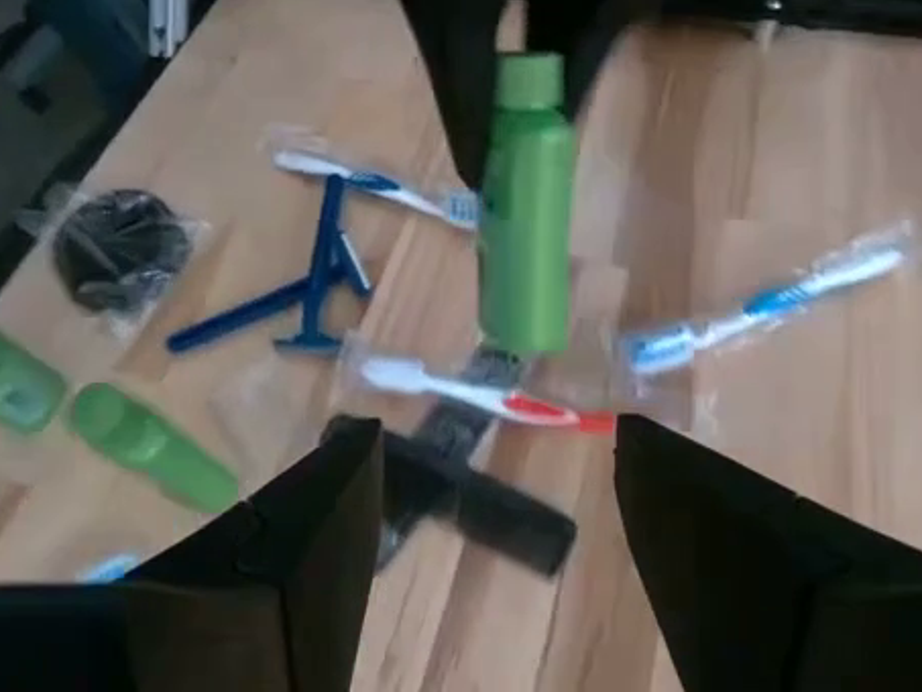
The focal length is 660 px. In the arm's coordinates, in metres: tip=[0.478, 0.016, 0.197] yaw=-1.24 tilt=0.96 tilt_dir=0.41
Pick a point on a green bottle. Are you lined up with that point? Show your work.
Green bottle: pixel (526, 202)
Spot straight below the gripper: (524, 634)
Gap right in the picture ≈ 0.009 m
Gap up in the picture ≈ 0.105 m
Picture right, in the arm's axes = (cos(yaw), sin(yaw)) = (cos(-1.24), sin(-1.24)) = (0.325, -0.946)
Picture up, in the arm's axes = (-sin(yaw), cos(yaw)) = (0.946, 0.325)
Move = gap right * picture right + gap up * picture up = 0.009 * (0.325, -0.946) + 0.105 * (0.946, 0.325) = (0.102, 0.026) m
Goal = tip + move = (0.478, 0.016) + (0.102, 0.026) = (0.580, 0.042) m
Length of the move = sqrt(0.102^2 + 0.026^2) = 0.105 m
Lined up (within 0.02 m)? 0.105 >= 0.02, so no
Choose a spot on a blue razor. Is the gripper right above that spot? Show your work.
Blue razor: pixel (300, 294)
Spot straight below the gripper: (524, 634)
Gap right in the picture ≈ -0.113 m
Gap up in the picture ≈ 0.172 m
Picture right, in the arm's axes = (cos(yaw), sin(yaw)) = (cos(-1.24), sin(-1.24)) = (0.325, -0.946)
Picture up, in the arm's axes = (-sin(yaw), cos(yaw)) = (0.946, 0.325)
Move = gap right * picture right + gap up * picture up = -0.113 * (0.325, -0.946) + 0.172 * (0.946, 0.325) = (0.126, 0.163) m
Goal = tip + move = (0.478, 0.016) + (0.126, 0.163) = (0.604, 0.179) m
Length of the move = sqrt(0.126^2 + 0.163^2) = 0.206 m
Lined up (within 0.02 m)? 0.206 >= 0.02, so no
